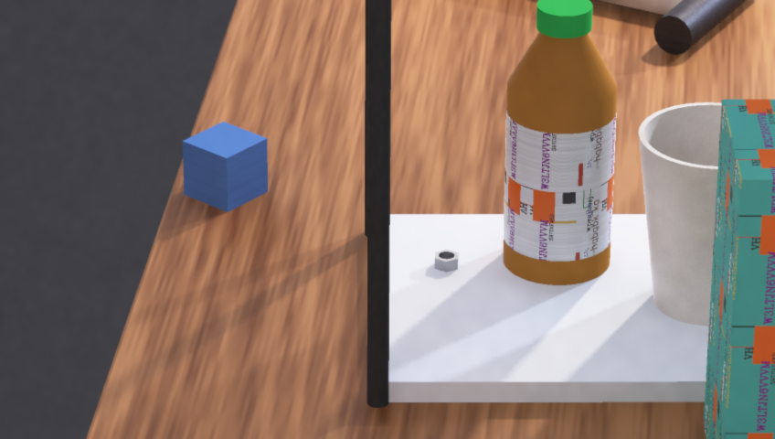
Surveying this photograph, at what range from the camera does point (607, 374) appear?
174.6 cm

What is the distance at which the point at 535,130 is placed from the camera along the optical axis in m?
1.795

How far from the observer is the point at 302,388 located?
1.756m

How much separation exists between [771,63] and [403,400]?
491mm

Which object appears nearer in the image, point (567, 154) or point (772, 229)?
point (772, 229)

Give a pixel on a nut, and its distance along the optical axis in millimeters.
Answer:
(446, 260), 1844 millimeters

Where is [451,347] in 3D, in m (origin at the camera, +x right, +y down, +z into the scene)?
(0.034, 0.068, 1.771)

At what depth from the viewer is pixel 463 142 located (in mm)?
2021

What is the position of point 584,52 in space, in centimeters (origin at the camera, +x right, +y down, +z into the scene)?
(10.6, -9.0, 178.8)

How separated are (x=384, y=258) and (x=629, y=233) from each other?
23.6 centimetres

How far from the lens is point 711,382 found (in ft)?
5.534

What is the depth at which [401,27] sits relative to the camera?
7.128ft

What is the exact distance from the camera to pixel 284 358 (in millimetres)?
1784

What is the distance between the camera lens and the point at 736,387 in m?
1.614

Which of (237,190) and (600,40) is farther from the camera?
(600,40)

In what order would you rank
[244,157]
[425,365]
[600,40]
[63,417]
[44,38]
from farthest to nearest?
[44,38]
[63,417]
[600,40]
[244,157]
[425,365]

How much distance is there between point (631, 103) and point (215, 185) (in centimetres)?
29.1

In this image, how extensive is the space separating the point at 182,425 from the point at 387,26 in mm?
242
